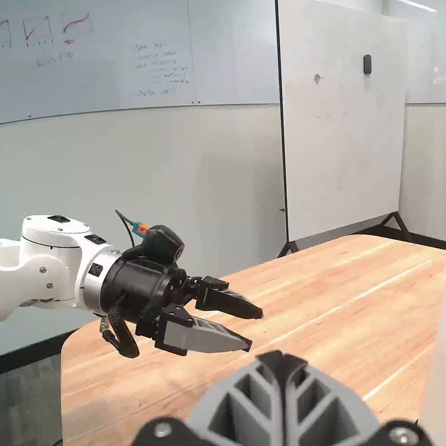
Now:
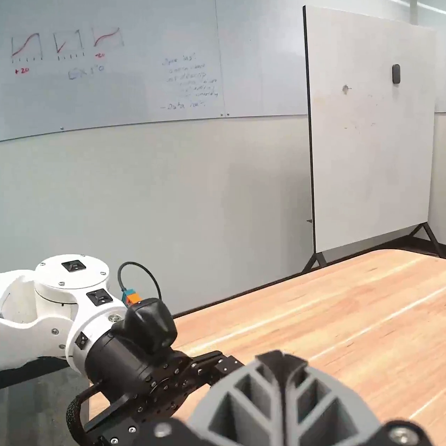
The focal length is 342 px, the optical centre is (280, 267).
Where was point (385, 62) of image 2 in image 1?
[357, 52]
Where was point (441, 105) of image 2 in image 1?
[412, 96]
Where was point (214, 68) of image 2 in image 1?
[184, 55]
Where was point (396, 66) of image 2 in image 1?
[367, 56]
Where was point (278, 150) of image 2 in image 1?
[250, 138]
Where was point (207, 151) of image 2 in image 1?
[177, 139]
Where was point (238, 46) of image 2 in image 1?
[210, 33]
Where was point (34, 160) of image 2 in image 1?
[1, 148]
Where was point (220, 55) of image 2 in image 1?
[191, 42]
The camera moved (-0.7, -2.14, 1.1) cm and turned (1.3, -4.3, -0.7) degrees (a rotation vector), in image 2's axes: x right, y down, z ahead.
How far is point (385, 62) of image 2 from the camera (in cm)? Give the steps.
Match in image 1: (357, 52)
Lens distortion: too large to triangulate
Depth: about 212.9 cm
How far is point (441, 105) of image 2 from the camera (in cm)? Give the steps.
Match in image 1: (412, 96)
Lens distortion: too large to triangulate
Depth: about 261.3 cm
